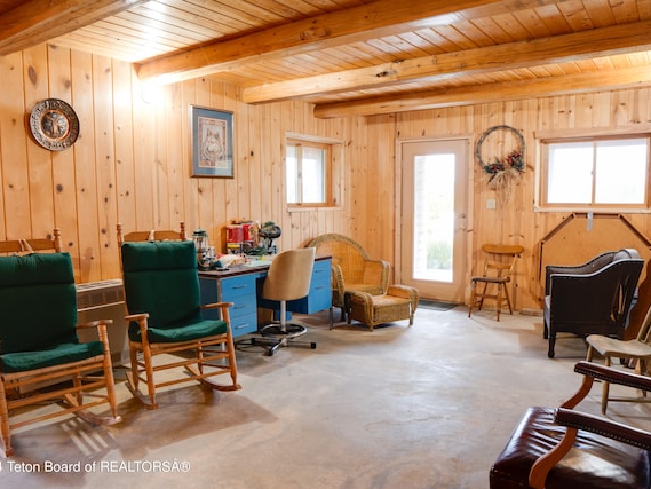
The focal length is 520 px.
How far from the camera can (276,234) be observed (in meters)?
5.13

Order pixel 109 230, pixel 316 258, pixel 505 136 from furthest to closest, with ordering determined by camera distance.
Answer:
1. pixel 505 136
2. pixel 316 258
3. pixel 109 230

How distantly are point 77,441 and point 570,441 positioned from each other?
8.12ft

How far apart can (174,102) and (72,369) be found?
7.98 ft

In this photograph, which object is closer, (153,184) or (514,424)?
(514,424)

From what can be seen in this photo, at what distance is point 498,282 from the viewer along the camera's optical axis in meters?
5.54

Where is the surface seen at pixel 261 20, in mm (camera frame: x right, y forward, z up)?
(-398, 3261, 1395)

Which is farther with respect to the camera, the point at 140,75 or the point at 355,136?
the point at 355,136

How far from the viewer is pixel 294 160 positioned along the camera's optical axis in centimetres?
595

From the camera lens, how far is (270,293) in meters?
4.36

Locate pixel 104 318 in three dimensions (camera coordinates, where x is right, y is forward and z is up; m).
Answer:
(-1.64, 3.89, -0.55)

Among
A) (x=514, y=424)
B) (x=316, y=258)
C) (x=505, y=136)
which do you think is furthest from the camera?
(x=505, y=136)

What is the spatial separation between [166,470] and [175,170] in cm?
268

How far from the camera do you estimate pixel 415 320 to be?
18.1 feet

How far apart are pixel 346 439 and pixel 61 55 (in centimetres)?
321

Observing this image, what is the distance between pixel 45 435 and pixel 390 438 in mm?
1916

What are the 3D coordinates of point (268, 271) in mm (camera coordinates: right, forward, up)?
(-477, 4377, -229)

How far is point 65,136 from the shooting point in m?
3.74

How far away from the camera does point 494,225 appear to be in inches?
237

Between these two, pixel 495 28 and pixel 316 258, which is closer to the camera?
pixel 495 28

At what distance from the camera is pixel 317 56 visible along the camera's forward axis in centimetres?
414

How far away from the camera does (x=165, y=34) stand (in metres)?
3.50

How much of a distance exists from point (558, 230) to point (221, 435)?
168 inches
